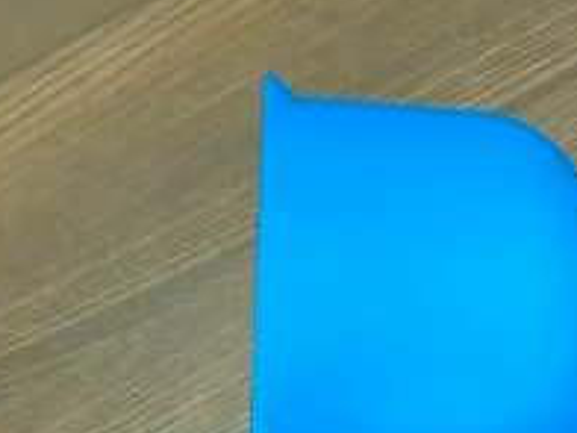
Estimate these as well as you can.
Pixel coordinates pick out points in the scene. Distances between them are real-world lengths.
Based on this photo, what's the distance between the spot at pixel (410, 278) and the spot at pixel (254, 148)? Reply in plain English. In the real scene, the spot at pixel (410, 278) and the spot at pixel (254, 148) are separated by 35.7 cm, point to point.
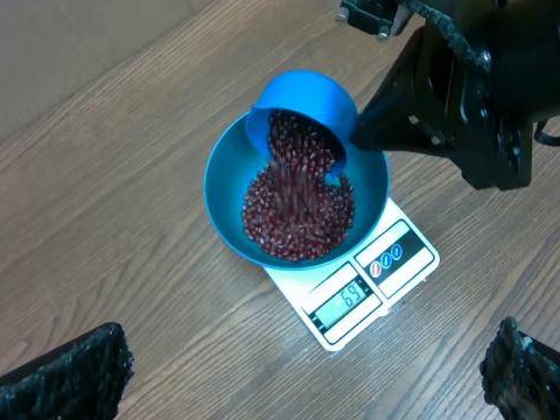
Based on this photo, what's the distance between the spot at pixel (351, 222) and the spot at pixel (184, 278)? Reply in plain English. In the real scene, the spot at pixel (351, 222) and the spot at pixel (184, 278) are separated by 19.6 cm, point to point.
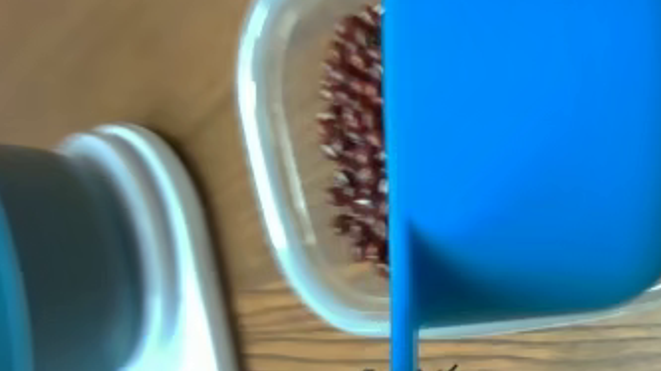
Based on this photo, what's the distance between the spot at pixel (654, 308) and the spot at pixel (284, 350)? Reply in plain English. In the real scene, the spot at pixel (654, 308) and the spot at pixel (284, 350) are separated by 19.9 cm, point to point.
